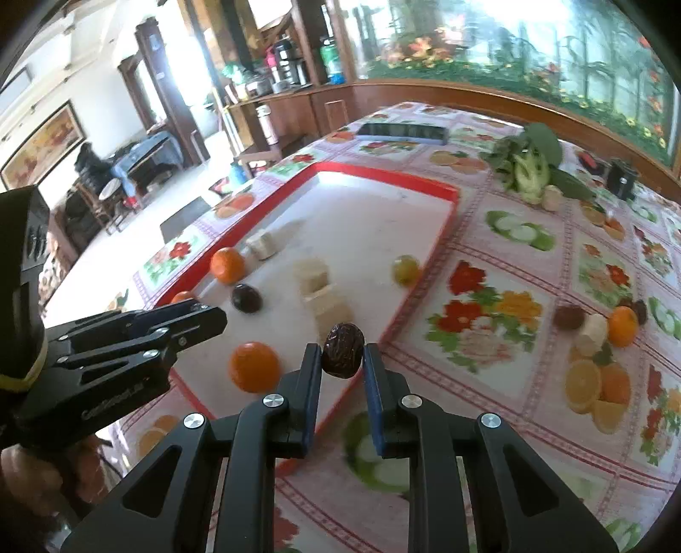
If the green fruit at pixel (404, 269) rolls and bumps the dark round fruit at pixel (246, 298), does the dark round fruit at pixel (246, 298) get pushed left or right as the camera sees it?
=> Left
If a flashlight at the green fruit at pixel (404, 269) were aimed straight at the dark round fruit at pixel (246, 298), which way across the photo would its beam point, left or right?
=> Left
